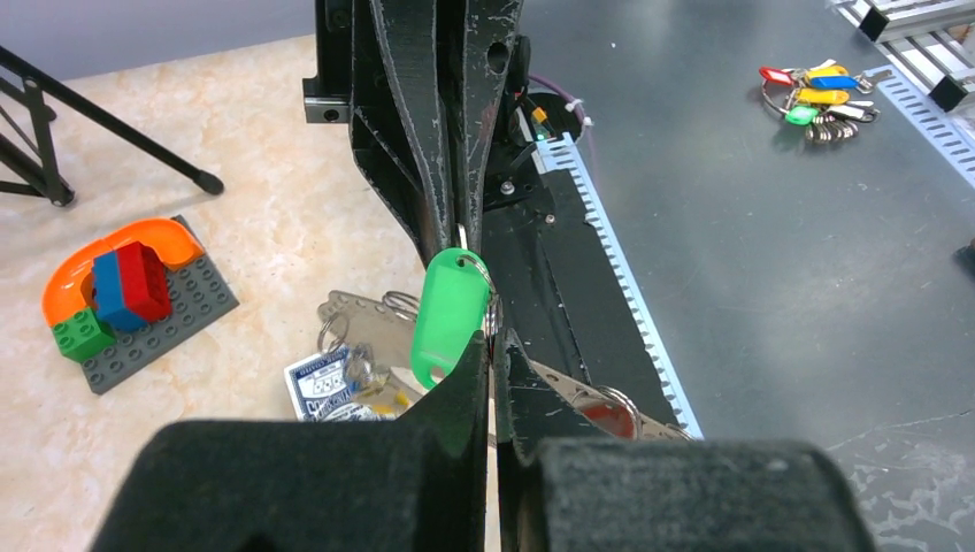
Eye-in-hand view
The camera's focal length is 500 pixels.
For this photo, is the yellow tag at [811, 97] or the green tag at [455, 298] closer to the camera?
Comparing how far the yellow tag at [811, 97] and the green tag at [455, 298] are from the camera, the nearer is the green tag.
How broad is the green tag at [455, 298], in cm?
The physical width of the green tag at [455, 298] comes out to 2.1 cm.
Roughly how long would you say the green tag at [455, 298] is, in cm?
The true length of the green tag at [455, 298], not its pixel size, is 4.0 cm.
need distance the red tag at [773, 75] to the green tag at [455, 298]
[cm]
Between the red tag at [773, 75] and the green tag at [455, 298], the distance is 53.7 cm.
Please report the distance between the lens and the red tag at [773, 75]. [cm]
The distance between the lens and the red tag at [773, 75] is 53.2 cm.
